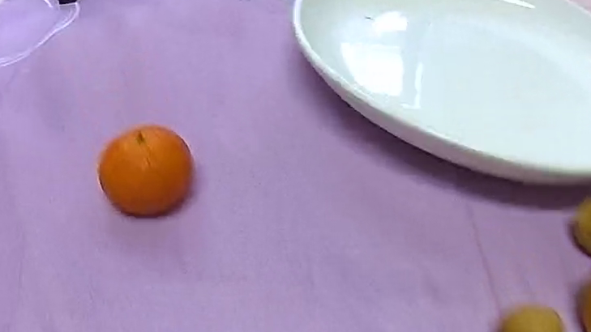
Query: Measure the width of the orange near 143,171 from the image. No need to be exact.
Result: About 4 cm.
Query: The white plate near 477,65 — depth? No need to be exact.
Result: 30 cm or so.
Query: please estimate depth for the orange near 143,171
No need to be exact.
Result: Roughly 21 cm.
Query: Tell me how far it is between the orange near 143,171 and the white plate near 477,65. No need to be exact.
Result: Close to 23 cm.
